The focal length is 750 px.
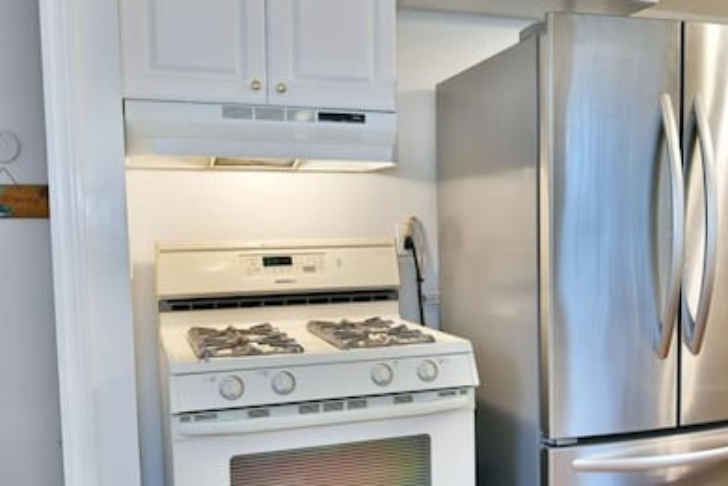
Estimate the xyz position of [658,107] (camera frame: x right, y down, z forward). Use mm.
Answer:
(788, -363, 1989)

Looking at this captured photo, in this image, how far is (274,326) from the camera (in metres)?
2.39

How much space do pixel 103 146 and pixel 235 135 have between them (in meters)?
0.34

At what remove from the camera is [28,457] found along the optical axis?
2.65 meters

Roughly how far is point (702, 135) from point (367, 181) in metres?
1.15

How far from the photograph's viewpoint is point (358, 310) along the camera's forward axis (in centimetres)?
254

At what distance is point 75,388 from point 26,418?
2.79 feet

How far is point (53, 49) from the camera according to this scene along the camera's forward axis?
6.36ft

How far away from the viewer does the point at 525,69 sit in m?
2.04

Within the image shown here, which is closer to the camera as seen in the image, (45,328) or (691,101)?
(691,101)

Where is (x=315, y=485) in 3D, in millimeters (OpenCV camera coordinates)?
(-123, 620, 1897)

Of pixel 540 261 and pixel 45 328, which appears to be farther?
pixel 45 328

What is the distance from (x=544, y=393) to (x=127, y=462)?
1.12 meters

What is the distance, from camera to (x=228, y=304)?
244 centimetres

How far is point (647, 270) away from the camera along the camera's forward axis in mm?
1977

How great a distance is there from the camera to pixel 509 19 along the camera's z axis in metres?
2.71

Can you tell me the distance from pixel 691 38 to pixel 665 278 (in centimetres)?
65

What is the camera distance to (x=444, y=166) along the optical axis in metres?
2.67

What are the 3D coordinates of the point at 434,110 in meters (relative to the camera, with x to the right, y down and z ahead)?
(0.26, -0.48, 2.75)

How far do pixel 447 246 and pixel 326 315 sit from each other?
502 mm
